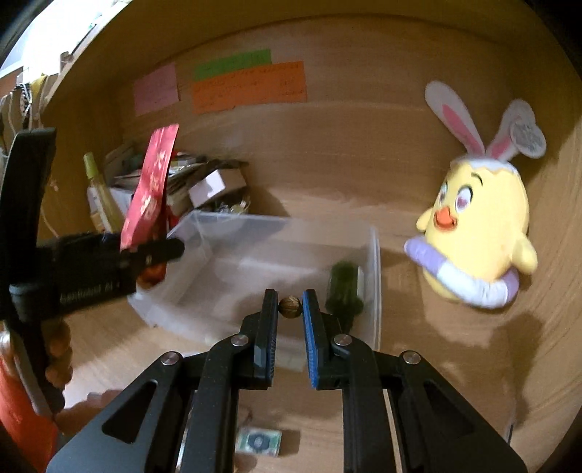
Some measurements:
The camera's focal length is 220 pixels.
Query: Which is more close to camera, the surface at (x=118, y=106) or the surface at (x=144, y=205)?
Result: The surface at (x=144, y=205)
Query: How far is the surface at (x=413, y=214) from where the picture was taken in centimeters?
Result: 31.8 cm
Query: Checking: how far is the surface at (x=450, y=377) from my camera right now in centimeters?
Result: 15.2 cm
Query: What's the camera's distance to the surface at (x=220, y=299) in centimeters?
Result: 27.4 cm
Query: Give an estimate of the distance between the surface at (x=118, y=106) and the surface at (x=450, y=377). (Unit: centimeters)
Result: 77.4 cm
